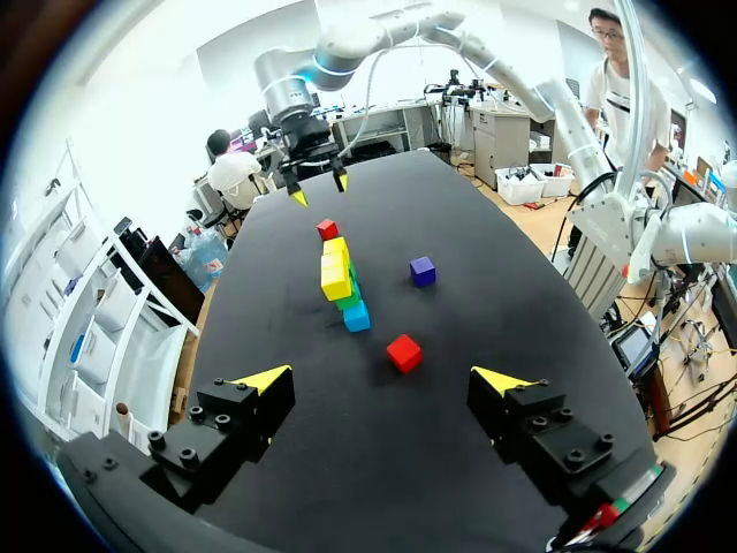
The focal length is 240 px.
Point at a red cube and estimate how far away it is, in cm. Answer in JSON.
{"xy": [405, 354], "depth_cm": 27.2}
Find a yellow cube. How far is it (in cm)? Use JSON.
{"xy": [334, 277], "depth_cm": 29.4}
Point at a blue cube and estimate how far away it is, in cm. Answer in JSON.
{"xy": [357, 319], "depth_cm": 32.2}
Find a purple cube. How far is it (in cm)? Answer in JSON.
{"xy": [423, 270], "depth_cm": 35.6}
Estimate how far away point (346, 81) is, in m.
0.377
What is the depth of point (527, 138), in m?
1.562
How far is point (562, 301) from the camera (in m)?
0.296
